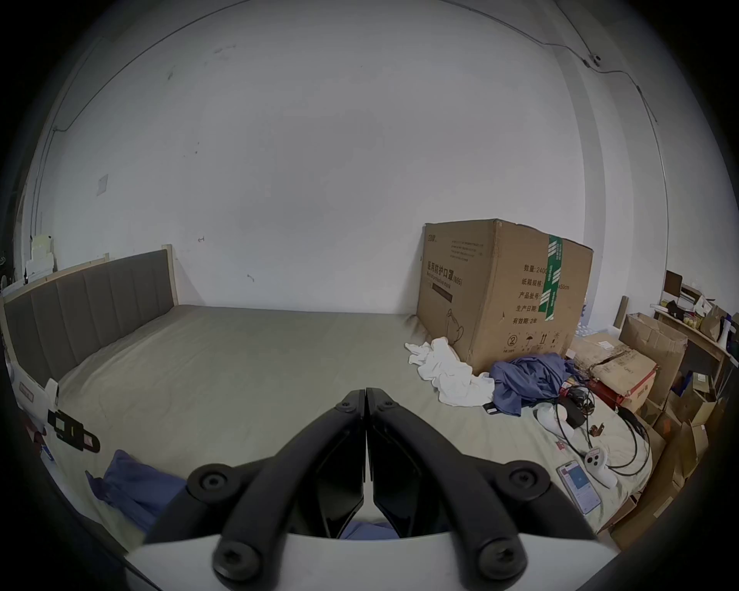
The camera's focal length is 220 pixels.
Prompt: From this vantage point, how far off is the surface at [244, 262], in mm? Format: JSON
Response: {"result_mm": 1069}

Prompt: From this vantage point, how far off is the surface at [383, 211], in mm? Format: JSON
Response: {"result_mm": 1055}

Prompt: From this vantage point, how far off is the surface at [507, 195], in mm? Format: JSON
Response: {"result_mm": 1047}

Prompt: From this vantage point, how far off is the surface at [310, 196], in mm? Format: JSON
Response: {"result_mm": 1004}

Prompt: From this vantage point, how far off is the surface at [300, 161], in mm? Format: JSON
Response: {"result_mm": 947}

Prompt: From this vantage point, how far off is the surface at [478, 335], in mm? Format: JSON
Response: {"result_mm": 590}

